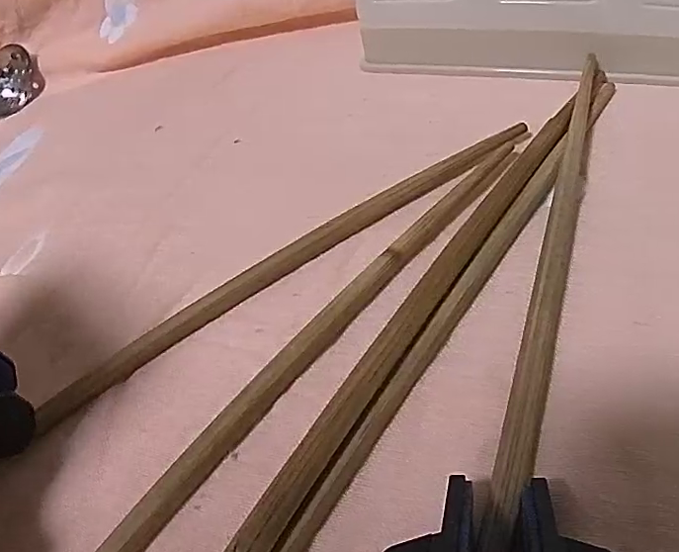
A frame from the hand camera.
what is distance of the spot at (235, 322) to the camera
Round it. 19 cm
what is distance of the spot at (135, 235) to the camera
Round it. 24 cm
what is distance of the spot at (203, 170) to the camera
Round it. 26 cm
